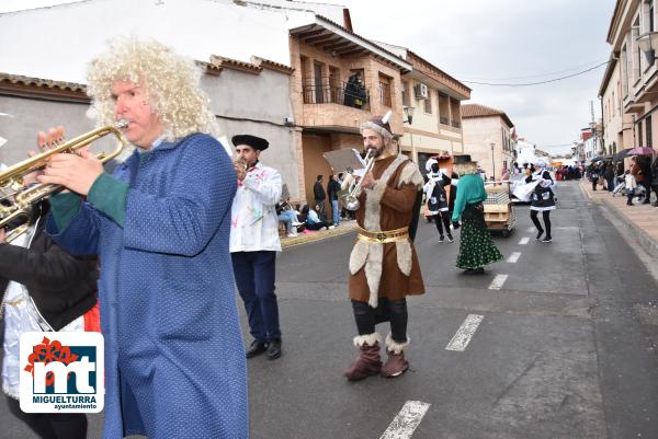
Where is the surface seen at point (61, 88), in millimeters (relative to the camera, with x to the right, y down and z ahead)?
(-5984, -2949, 11875)

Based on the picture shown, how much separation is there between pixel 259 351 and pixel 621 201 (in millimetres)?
20300

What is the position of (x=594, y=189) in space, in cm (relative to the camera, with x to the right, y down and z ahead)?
(1678, -187, 3344)

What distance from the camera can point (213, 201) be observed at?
62.3 inches

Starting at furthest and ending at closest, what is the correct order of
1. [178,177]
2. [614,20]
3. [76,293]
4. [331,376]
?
[614,20]
[331,376]
[76,293]
[178,177]

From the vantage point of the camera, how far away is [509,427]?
10.8 feet

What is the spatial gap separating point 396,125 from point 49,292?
25.0 m

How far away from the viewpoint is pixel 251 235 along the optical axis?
15.1ft

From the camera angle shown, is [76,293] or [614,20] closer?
[76,293]

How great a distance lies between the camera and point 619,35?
25.8m

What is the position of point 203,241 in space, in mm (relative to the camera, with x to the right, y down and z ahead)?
(-371, 65, 1566)

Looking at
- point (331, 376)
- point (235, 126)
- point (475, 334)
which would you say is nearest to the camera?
point (331, 376)

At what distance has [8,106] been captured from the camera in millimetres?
10961

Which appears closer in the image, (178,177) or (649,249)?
(178,177)

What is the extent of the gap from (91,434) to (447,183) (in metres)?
12.0

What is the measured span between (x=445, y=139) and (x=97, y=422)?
34.6 m

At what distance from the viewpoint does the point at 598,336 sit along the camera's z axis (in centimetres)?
497

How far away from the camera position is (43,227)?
2307 mm

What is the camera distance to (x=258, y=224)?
4645mm

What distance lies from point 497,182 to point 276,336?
12384 mm

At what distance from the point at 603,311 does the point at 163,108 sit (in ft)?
18.3

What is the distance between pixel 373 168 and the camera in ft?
13.9

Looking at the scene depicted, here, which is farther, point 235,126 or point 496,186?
point 235,126
